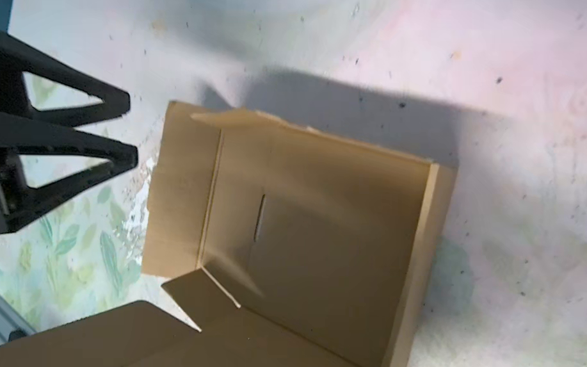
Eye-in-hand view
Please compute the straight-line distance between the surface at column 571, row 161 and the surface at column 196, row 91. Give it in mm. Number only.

313

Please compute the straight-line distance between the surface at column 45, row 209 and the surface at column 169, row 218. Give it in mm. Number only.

143

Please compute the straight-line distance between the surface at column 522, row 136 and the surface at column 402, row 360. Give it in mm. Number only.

155

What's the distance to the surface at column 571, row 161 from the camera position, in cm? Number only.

25.0

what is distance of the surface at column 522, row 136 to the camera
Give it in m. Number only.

0.265

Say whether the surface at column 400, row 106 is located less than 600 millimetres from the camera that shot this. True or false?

true

